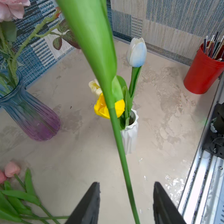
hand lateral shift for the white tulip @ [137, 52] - right by 0.015 meters
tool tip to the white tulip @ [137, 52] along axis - 0.172 meters
